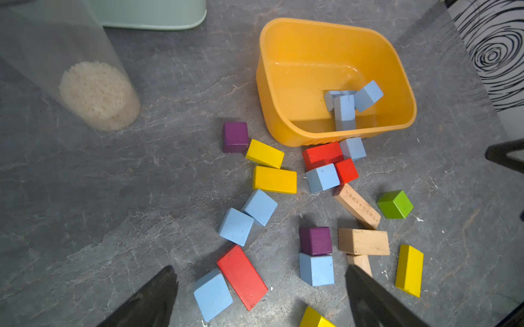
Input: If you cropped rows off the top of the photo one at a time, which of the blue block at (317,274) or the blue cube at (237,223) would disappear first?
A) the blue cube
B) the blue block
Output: A) the blue cube
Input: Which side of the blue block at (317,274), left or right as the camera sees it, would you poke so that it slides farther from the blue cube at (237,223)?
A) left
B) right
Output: A) left
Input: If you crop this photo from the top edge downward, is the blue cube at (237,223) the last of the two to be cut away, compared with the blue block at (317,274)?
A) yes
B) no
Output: B) no
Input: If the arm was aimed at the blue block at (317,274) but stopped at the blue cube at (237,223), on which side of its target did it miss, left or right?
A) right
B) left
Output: B) left
